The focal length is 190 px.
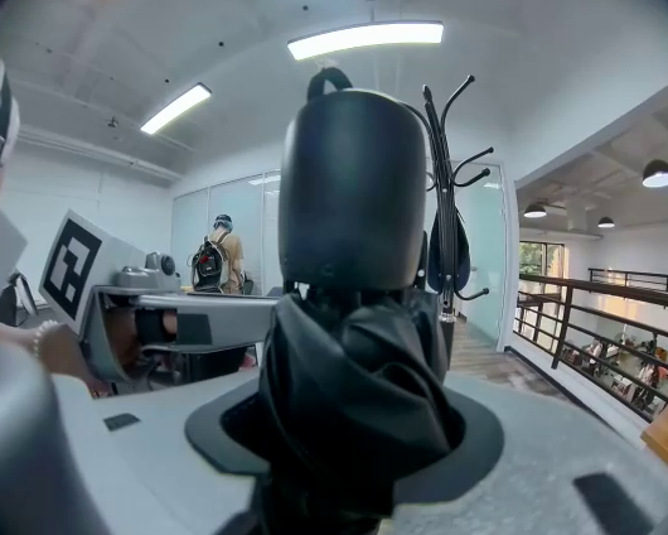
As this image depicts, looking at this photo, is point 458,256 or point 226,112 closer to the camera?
point 458,256

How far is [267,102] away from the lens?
2282 mm

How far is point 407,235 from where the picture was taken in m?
0.078

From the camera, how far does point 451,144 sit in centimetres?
184.3

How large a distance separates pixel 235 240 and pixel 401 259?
1.735 metres

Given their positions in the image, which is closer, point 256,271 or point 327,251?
point 327,251

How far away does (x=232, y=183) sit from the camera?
2.576 meters

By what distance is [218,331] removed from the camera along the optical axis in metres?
0.098

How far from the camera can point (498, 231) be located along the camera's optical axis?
1.883 m

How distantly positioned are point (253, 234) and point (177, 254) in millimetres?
1822

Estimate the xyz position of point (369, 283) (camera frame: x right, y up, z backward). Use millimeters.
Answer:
(15, -6, -76)

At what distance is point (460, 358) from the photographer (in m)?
1.817

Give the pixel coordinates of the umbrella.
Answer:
(349, 331)

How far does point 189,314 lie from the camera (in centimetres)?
9.0

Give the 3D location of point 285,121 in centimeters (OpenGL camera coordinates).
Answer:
(-72.0, 211.8, -234.0)

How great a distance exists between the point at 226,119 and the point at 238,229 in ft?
6.315

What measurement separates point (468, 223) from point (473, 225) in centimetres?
15.2

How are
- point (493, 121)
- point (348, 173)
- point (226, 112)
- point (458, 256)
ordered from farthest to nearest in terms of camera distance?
point (226, 112) > point (493, 121) > point (458, 256) > point (348, 173)
